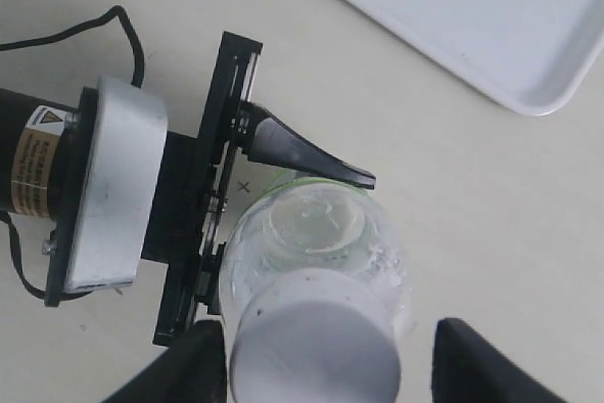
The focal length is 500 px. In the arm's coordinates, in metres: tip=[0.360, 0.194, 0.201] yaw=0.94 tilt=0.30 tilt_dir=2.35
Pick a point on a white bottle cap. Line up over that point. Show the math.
White bottle cap: at (314, 368)
Where the gripper would land: (331, 358)
Error right in the picture ≈ -0.005 m
Error up in the picture ≈ 0.004 m
Picture right, in the arm's axes = (cos(yaw), sin(yaw)) = (cos(0.94), sin(0.94)) = (0.590, 0.808)
Picture up, in the arm's axes = (-sin(yaw), cos(yaw)) = (-0.808, 0.590)
Move = error right × picture right + error up × picture up = -0.005 × (0.590, 0.808) + 0.004 × (-0.808, 0.590) = (-0.006, -0.002) m
Target = tip + move = (0.360, 0.194) + (-0.006, -0.002) = (0.354, 0.192) m
Distance to move = √((-0.006)² + (-0.002)²) = 0.006 m
Lined up before the move (within 0.02 m)? 0.006 < 0.02, so yes
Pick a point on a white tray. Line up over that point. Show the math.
White tray: at (525, 46)
Where the gripper would land: (331, 358)
Error right in the picture ≈ 0.151 m
Error up in the picture ≈ 0.140 m
Picture right, in the arm's axes = (cos(yaw), sin(yaw)) = (cos(0.94), sin(0.94)) = (0.590, 0.808)
Picture up, in the arm's axes = (-sin(yaw), cos(yaw)) = (-0.808, 0.590)
Move = error right × picture right + error up × picture up = 0.151 × (0.590, 0.808) + 0.140 × (-0.808, 0.590) = (-0.024, 0.205) m
Target = tip + move = (0.360, 0.194) + (-0.024, 0.205) = (0.336, 0.399) m
Distance to move = √((-0.024)² + 0.205²) = 0.206 m
Lined up before the move (within 0.02 m)? 0.206 ≥ 0.02, so no
